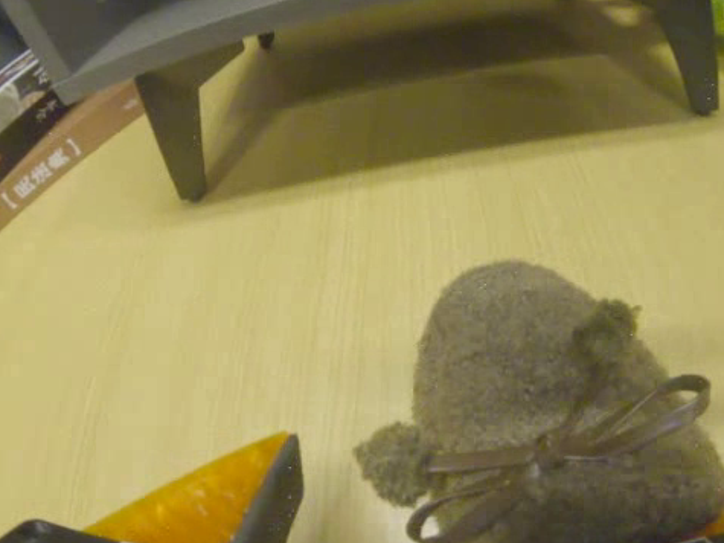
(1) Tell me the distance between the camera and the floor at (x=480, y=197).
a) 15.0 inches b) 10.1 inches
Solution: b) 10.1 inches
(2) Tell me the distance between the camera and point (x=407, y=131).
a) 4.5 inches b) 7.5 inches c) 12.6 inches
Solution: c) 12.6 inches
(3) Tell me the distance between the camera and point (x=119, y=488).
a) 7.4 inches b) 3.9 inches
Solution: a) 7.4 inches
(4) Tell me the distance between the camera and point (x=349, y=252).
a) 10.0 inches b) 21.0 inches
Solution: a) 10.0 inches
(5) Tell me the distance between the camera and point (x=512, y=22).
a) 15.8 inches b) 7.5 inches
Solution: a) 15.8 inches
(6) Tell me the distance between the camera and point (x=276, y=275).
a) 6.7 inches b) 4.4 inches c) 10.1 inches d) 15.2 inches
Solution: c) 10.1 inches
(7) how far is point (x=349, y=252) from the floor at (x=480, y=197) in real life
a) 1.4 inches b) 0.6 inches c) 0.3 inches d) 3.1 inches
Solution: d) 3.1 inches
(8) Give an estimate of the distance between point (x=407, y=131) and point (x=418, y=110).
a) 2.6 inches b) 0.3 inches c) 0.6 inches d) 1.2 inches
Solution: d) 1.2 inches
